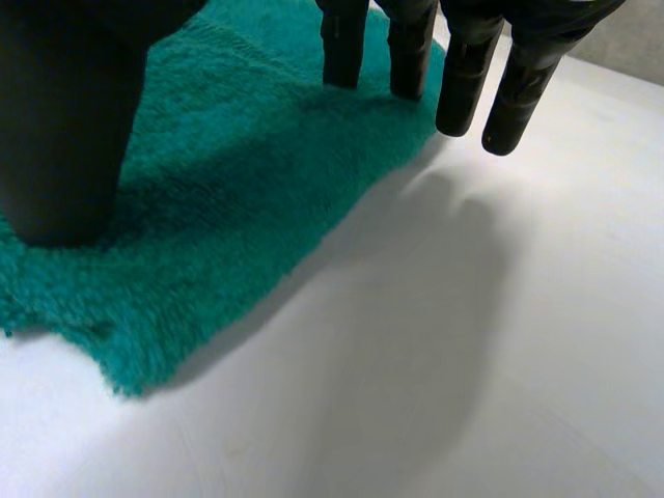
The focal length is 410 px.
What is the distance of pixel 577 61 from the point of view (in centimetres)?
50.4

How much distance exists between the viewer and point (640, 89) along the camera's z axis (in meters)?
0.456

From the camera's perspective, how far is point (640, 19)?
465 millimetres

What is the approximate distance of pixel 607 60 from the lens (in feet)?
1.645

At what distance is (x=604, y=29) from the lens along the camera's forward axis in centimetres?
49.1

